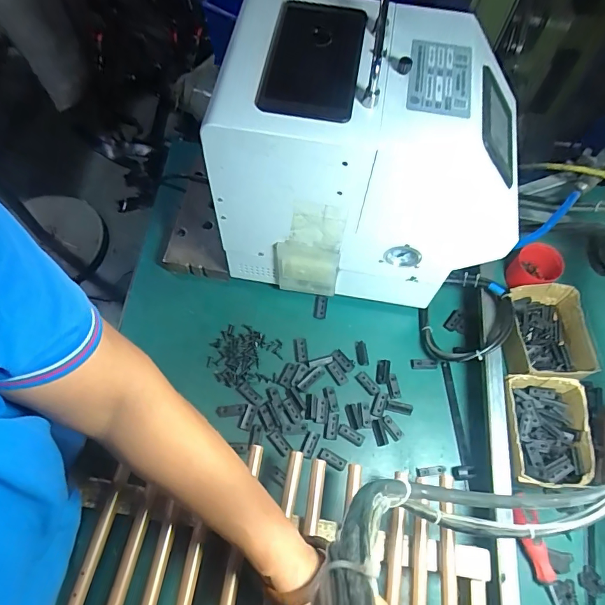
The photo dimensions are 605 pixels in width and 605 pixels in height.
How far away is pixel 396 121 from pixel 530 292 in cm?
35.4

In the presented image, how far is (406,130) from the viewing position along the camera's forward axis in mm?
430

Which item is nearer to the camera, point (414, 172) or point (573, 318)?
point (414, 172)

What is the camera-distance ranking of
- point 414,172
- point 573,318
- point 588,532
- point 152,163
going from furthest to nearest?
1. point 152,163
2. point 573,318
3. point 588,532
4. point 414,172

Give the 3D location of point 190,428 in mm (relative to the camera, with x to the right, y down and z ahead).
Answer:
(-98, 111, 357)

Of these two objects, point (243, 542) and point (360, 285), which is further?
point (360, 285)

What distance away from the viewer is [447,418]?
0.583 metres

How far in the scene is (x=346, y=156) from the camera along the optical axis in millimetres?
423

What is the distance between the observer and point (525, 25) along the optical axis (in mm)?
784

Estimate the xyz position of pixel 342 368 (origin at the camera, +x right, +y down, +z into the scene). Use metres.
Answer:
(0.058, 0.097, 0.602)

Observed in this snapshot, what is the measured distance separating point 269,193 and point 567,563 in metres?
0.562

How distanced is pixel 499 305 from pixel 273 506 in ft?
1.359

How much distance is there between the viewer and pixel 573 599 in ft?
1.545

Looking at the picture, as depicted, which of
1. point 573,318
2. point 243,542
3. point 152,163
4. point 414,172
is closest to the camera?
point 243,542

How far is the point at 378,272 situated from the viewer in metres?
0.580

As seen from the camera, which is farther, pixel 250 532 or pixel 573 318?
pixel 573 318

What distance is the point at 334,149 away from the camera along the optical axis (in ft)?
1.378

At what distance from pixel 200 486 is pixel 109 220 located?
1753 millimetres

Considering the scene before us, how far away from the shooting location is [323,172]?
0.445m

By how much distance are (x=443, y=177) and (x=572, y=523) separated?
0.363m

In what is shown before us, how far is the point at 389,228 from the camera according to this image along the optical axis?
1.656ft

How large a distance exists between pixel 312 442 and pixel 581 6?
2.906 feet

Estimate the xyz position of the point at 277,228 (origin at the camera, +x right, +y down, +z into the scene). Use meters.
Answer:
(-0.030, -0.087, 0.533)
